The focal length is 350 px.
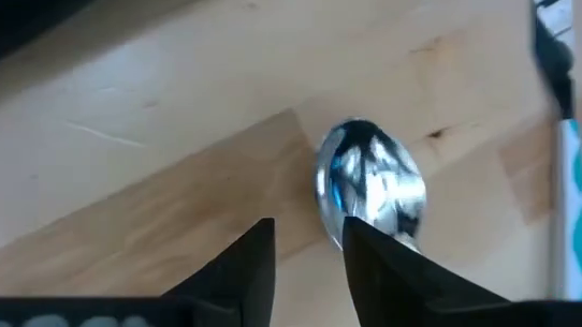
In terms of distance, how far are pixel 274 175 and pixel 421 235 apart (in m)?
0.062

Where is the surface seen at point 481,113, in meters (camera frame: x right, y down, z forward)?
(0.076, -0.020, 0.140)

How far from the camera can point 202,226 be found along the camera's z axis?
0.354ft

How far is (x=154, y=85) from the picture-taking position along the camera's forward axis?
10.3 centimetres

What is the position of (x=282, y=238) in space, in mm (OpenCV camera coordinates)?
(-3, 25, 116)

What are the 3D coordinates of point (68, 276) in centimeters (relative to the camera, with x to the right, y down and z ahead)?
(-6.4, 3.3, 9.7)

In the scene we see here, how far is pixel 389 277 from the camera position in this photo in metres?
0.072

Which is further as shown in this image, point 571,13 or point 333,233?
point 571,13

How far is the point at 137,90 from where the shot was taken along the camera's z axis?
4.01 inches

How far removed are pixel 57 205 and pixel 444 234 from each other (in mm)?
133

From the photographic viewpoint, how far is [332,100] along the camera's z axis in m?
0.121

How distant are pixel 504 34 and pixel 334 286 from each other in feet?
0.397

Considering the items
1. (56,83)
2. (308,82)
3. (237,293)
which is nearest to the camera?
(237,293)

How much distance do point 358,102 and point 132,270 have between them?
0.092m

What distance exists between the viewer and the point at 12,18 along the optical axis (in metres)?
0.090

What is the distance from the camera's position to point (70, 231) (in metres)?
0.097

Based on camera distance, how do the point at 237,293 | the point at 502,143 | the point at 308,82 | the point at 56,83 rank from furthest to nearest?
the point at 502,143 → the point at 308,82 → the point at 56,83 → the point at 237,293

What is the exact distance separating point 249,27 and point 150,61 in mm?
33

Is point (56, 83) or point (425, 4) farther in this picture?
point (425, 4)

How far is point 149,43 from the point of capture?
103 mm

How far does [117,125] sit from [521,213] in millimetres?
158

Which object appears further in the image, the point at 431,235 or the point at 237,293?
the point at 431,235

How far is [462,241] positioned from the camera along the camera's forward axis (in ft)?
0.453
